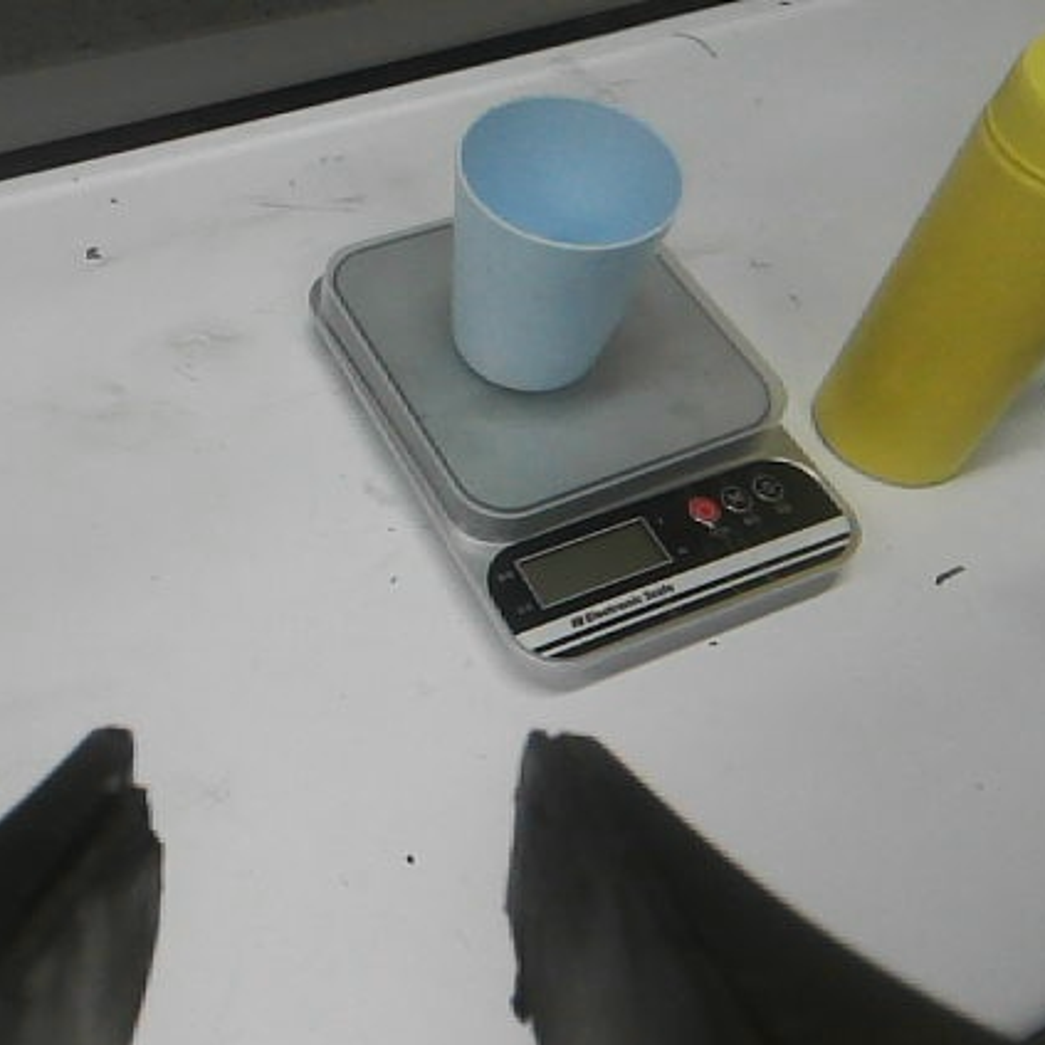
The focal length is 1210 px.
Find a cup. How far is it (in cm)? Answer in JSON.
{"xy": [564, 203], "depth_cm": 43.7}
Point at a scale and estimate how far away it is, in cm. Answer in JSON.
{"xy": [631, 512], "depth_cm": 44.3}
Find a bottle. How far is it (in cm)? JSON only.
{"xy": [1026, 223], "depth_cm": 38.5}
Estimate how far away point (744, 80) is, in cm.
64.1
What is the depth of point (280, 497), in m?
0.46
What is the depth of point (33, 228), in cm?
53.8
